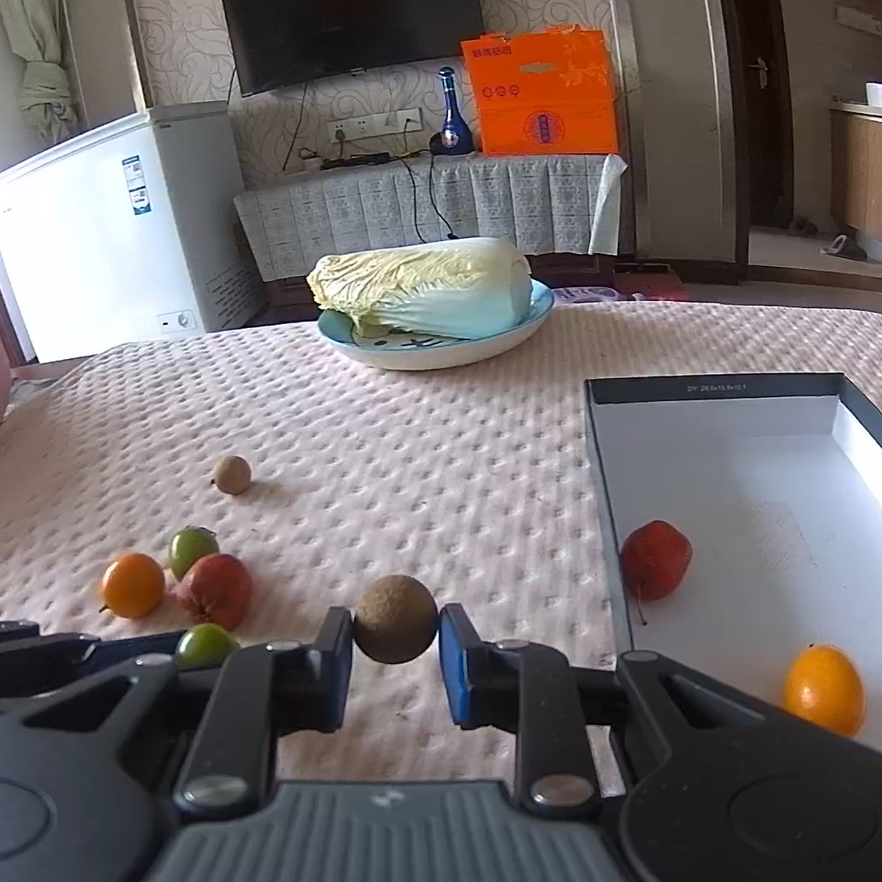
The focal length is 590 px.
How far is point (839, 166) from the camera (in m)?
2.22
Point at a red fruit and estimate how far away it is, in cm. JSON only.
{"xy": [657, 559], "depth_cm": 21.8}
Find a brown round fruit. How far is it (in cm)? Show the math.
Pixel: (396, 618)
Edges: (396, 575), (396, 664)
Size in pixels = 664 - 575 = 89 px
Real size ≈ 2.2 cm
Depth = focal length × real size / size in pixels = 590 × 2.2 / 89 = 14.6 cm
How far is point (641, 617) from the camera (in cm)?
22.2
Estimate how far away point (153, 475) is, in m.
0.39
